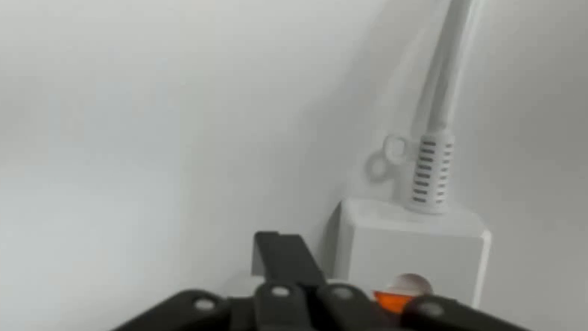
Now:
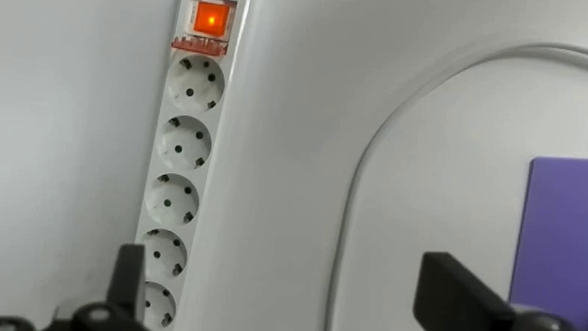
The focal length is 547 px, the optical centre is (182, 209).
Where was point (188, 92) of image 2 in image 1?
out of view
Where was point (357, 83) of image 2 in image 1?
[528, 299]
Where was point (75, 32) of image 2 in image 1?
[45, 270]
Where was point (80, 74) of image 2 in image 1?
[66, 327]
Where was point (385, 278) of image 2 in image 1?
out of view
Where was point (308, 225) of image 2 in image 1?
out of view
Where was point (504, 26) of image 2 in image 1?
out of view
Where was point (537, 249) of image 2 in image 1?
out of view
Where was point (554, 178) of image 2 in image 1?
out of view
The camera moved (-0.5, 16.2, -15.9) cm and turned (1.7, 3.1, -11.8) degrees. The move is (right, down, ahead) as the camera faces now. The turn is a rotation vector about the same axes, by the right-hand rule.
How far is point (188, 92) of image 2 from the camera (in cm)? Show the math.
In image 1: out of view, so can't triangulate
Depth by eye ≈ 40.3 cm
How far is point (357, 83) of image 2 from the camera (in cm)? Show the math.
In image 1: (528, 299)
Lens distortion: small
Corrected for the turn = (528, 299) rotated by (-1.7, -3.1, 11.8) degrees = (464, 377)
Shift in y = 377 - 83 = 294 px
Pixels from centre = 377 - 209 = 168 px
Depth = (focal length × move down - pixels from centre × move ahead) / shift = (547 × 16.2 - 168 × (-15.9)) / 294 = (8861.4 - (-2671.2)) / 294 = 11532.6 / 294 = 39.2 cm
